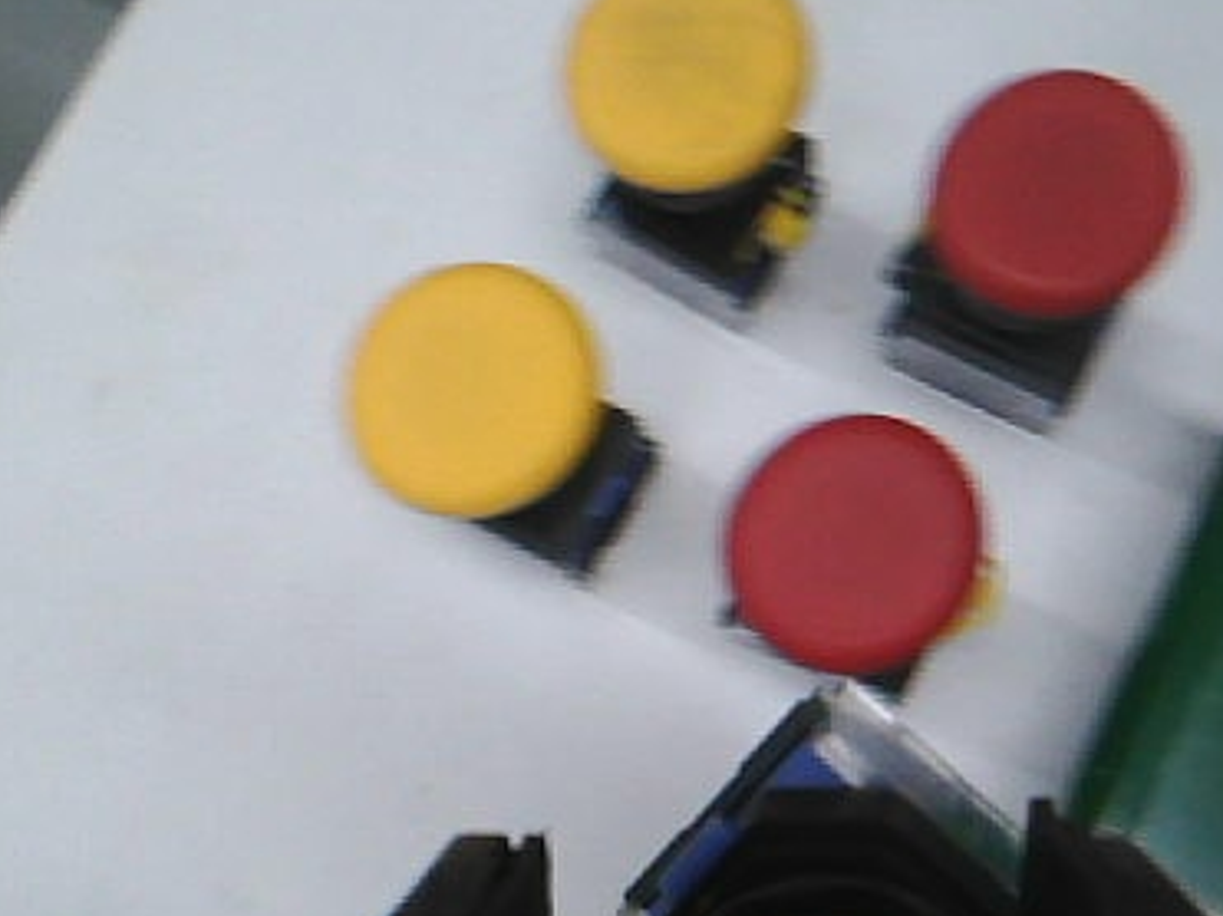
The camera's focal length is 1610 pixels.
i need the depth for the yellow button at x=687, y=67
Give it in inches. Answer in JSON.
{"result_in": 9.5}
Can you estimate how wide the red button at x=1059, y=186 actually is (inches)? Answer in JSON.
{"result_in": 1.4}
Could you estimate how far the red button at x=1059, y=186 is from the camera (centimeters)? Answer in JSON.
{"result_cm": 23.6}
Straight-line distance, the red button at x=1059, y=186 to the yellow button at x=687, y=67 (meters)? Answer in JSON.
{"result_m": 0.058}
